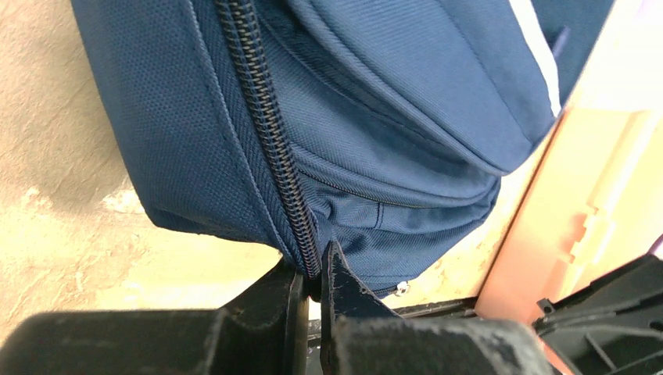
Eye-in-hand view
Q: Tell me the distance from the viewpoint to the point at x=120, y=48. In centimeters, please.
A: 7.5
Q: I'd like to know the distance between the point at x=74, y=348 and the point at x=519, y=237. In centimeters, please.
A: 64.4
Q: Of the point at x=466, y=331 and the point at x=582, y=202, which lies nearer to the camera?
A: point at x=466, y=331
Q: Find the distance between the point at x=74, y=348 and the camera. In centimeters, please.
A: 3.1
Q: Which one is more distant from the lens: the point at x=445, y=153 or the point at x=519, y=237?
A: point at x=519, y=237
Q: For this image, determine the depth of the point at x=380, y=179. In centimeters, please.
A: 14.7
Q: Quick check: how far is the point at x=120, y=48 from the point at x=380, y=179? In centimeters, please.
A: 10.3
